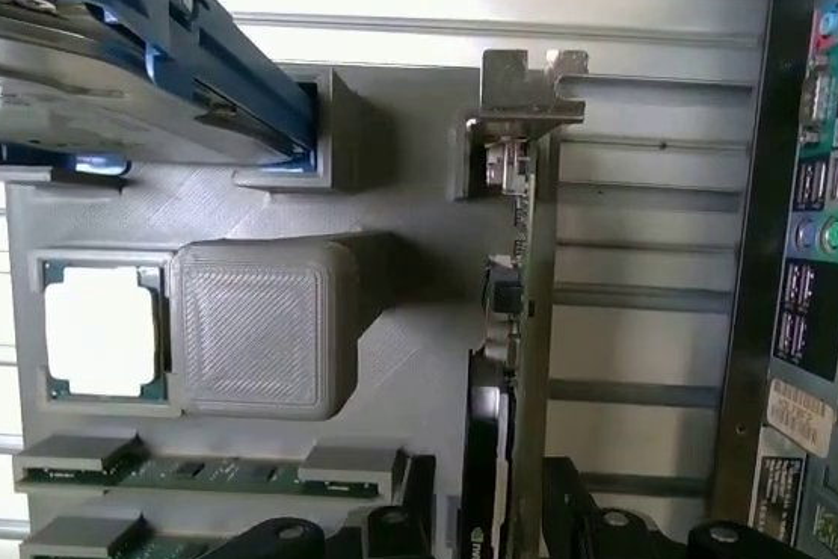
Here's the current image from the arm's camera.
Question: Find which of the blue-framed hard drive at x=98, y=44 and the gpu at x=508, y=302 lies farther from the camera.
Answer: the gpu

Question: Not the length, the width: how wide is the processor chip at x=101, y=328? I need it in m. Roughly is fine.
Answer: 0.04 m

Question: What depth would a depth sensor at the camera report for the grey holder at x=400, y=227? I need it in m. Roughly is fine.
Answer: 0.23 m

